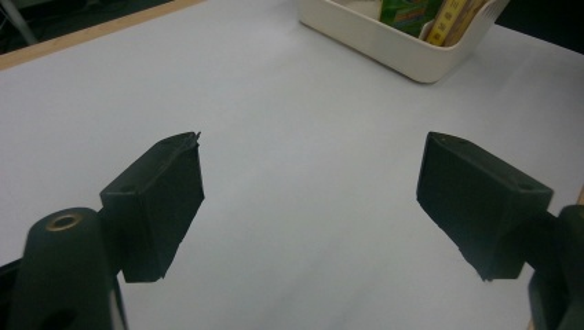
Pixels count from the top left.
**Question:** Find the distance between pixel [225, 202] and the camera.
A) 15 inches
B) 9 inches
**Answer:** B

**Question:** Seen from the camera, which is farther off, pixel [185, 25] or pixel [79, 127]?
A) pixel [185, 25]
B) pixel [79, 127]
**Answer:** A

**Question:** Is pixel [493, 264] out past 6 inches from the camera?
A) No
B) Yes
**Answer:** A

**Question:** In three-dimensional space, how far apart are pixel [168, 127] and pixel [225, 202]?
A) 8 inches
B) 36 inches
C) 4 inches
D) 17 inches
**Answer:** C

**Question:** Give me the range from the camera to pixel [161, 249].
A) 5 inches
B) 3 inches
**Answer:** B

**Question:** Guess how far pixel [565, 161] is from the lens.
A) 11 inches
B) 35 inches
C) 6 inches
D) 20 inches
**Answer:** A

